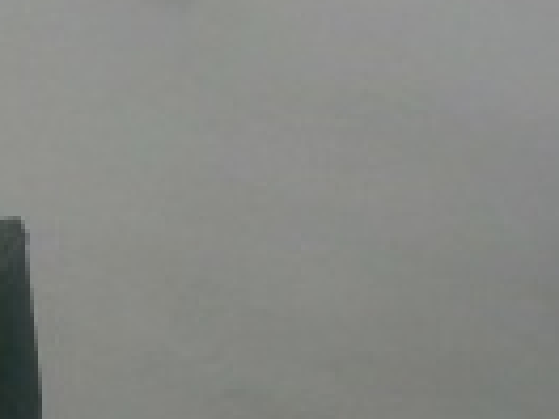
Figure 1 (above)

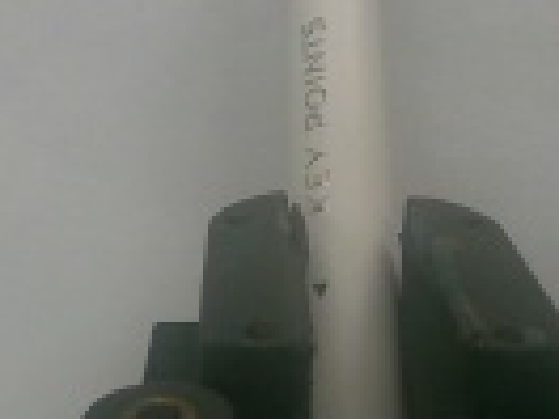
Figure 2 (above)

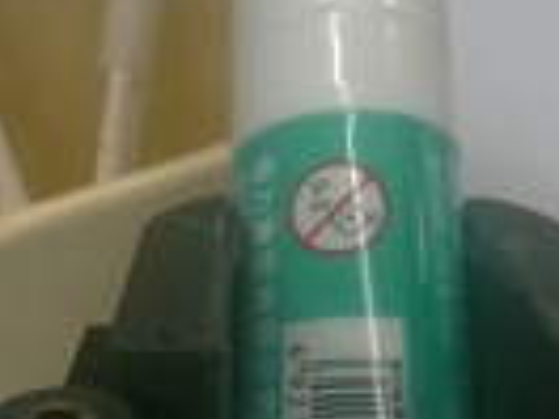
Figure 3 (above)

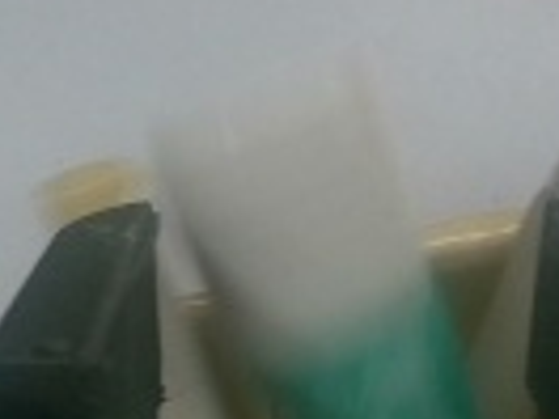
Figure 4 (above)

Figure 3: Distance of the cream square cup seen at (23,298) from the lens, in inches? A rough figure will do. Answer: 6 in
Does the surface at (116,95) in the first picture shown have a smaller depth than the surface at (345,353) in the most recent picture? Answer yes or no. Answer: No
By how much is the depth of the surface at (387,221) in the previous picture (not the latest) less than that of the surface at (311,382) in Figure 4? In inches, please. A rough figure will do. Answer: 1 in
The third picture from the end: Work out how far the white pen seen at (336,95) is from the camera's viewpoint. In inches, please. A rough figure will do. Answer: 4 in
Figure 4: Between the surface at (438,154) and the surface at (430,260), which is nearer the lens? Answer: The surface at (430,260)
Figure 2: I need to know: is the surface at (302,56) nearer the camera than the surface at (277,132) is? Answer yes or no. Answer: Yes
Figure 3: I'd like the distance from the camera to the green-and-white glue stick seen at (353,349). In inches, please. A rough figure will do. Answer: 3 in
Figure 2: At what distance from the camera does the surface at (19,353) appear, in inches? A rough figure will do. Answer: 5 in
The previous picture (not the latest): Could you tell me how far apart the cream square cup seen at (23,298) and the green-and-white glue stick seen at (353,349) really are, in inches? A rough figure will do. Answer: 3 in
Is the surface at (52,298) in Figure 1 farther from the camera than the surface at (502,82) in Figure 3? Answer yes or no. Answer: No
